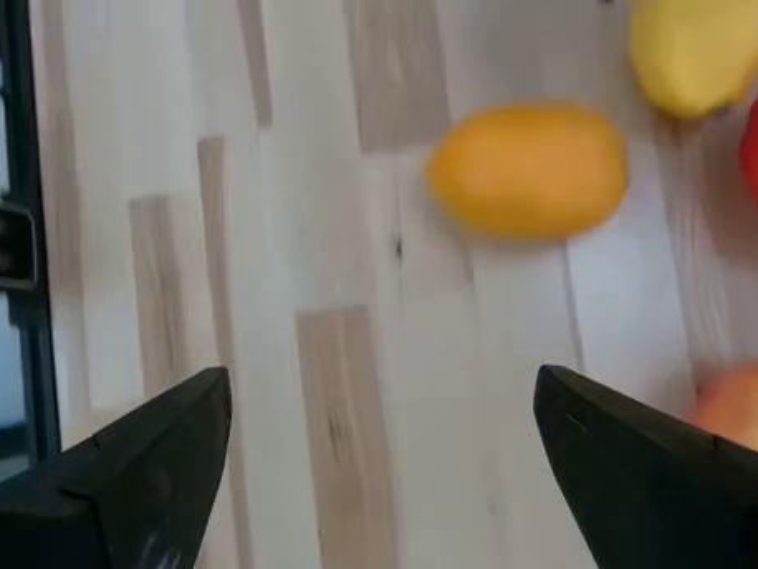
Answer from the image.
Query: Is the 0.02 meters opening of the gripper wide enough for the orange fruit located at (528, 167)?
Result: no
Query: Which way sideways should the orange fruit located at (528, 167) move so that it sits halfway across the photo horizontally?
Result: left
